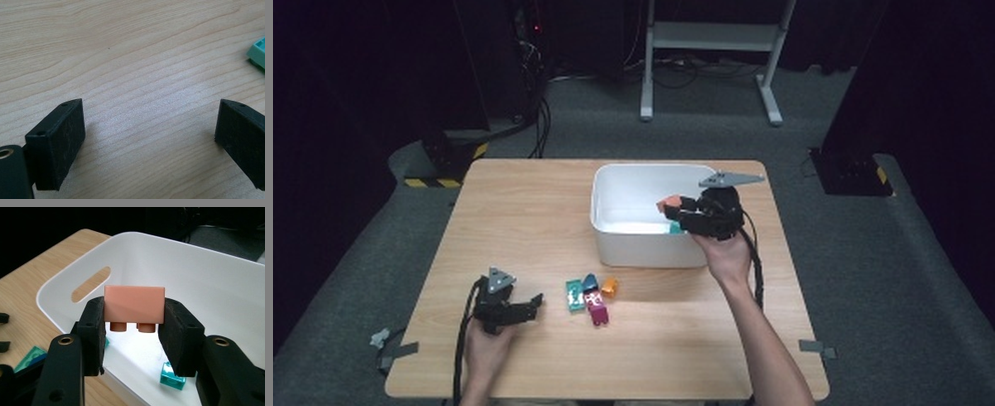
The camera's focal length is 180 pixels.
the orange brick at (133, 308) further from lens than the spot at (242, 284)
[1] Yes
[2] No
2
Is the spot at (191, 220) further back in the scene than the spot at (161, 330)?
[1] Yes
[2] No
1
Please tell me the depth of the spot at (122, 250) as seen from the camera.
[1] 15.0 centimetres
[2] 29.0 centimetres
2
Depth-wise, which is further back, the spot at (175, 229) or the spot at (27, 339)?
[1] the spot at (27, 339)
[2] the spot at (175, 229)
2
